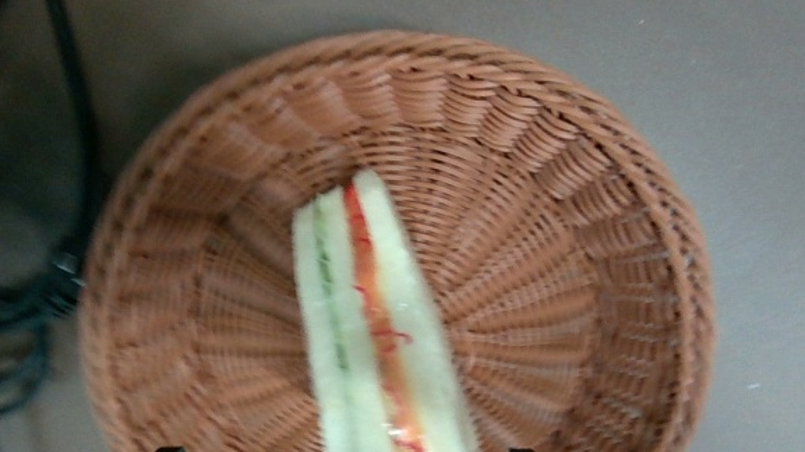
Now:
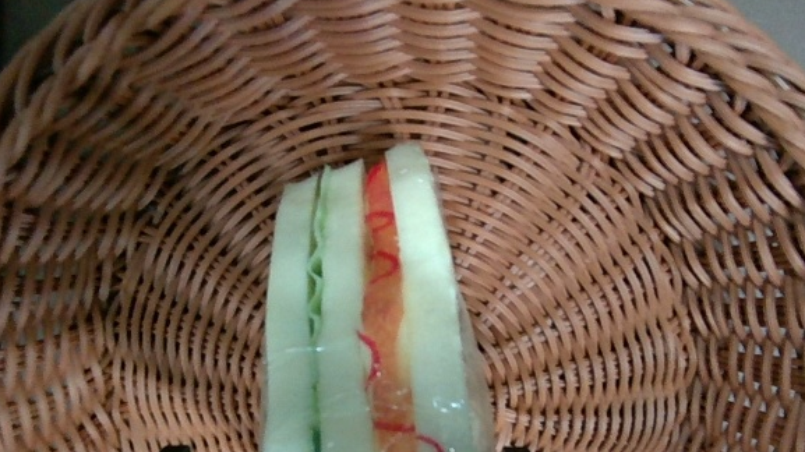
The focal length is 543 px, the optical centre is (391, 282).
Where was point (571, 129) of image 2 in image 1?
[474, 139]
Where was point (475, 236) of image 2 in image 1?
[423, 220]
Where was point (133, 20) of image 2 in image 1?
[191, 132]
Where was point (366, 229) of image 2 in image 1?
[349, 227]
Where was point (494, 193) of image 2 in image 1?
[430, 190]
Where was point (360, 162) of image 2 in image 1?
[339, 187]
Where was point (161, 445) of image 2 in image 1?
[241, 402]
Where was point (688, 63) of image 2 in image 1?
[518, 94]
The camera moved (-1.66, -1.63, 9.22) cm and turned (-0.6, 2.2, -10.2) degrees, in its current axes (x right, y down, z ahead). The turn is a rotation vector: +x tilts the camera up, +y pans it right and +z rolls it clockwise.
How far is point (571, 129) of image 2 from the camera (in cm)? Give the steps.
In image 1: (474, 139)
Lens distortion: small
Without the rotation = (474, 139) rotated by (0.6, -2.2, 10.2) degrees = (477, 149)
Disparity in x = 477 − 571 = -94 px
Pixels from centre = 477 − 391 = 86 px
Depth = (focal length × move right − pixels from centre × move ahead) ÷ disparity = (543 × (-1.66) − 86 × 9.22) ÷ (-94) = (-901.38 − 792.92) ÷ (-94) = -1694.3 ÷ (-94) = 18.0 cm
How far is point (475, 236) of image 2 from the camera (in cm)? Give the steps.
In image 1: (423, 220)
Lens distortion: small
Without the rotation = (423, 220) rotated by (0.6, -2.2, 10.2) degrees = (413, 219)
Disparity in x = 413 − 475 = -62 px
Pixels from centre = 413 − 391 = 22 px
Depth = (focal length × move right − pixels from centre × move ahead) ÷ disparity = (543 × (-1.66) − 22 × 9.22) ÷ (-62) = (-901.38 − 202.84) ÷ (-62) = -1104.22 ÷ (-62) = 17.8 cm
